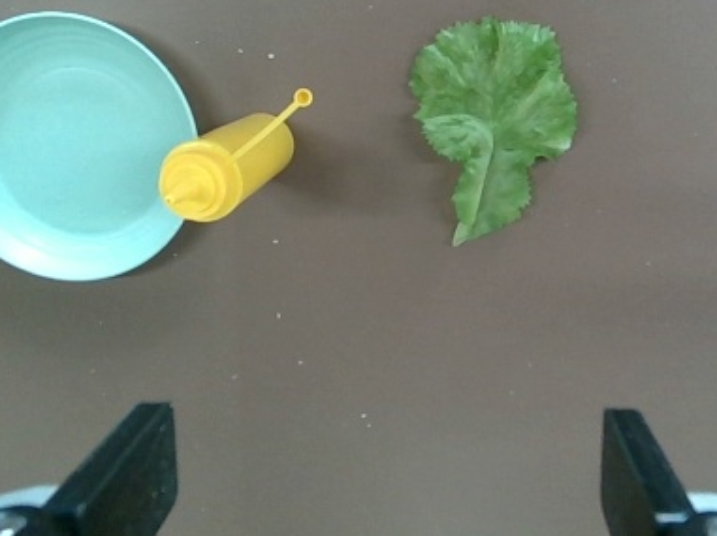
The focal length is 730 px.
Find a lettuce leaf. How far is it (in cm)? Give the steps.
Location: (490, 89)
Edge pixels: (468, 22), (525, 206)
Span in the image = √((525 − 468)² + (206 − 22)²) = 193 px
Actual span ≈ 14.1 cm
Depth = focal length × actual span ÷ span in the image = 730 × 14.1 ÷ 193 = 53.3 cm
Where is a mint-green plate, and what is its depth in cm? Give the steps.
Location: (55, 119)
Edge pixels: (38, 273), (81, 15)
Span in the image = √((81 − 38)² + (273 − 15)²) = 262 px
Actual span ≈ 19.6 cm
Depth = focal length × actual span ÷ span in the image = 730 × 19.6 ÷ 262 = 54.6 cm
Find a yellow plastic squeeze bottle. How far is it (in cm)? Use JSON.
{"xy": [209, 173], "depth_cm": 39.7}
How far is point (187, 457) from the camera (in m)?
0.597
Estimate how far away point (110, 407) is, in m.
0.590
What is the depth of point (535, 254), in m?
0.563
